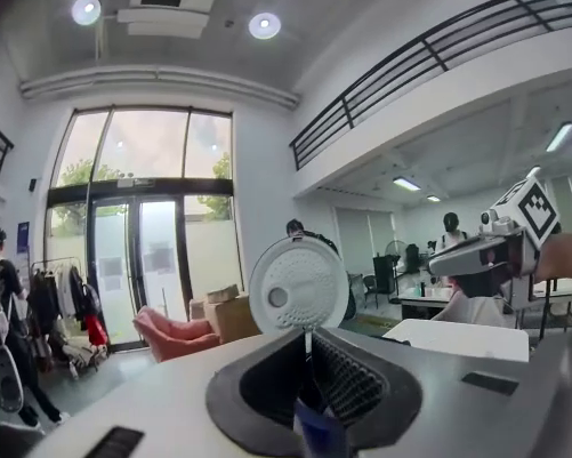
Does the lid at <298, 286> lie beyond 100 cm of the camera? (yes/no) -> no
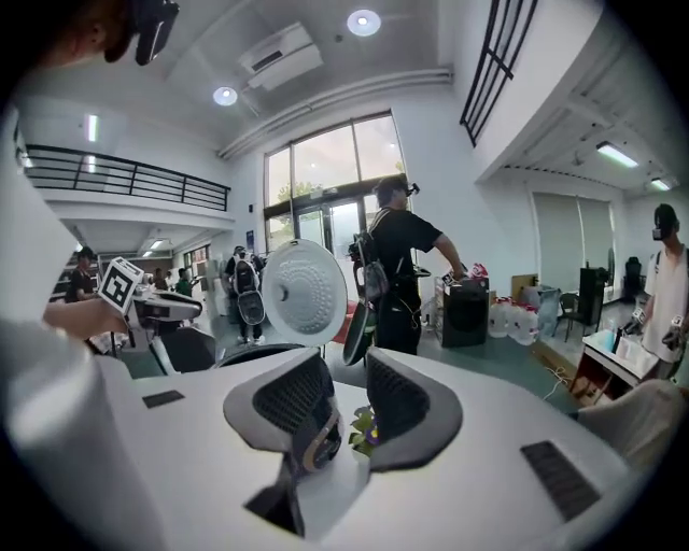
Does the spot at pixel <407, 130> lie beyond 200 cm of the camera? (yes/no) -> yes
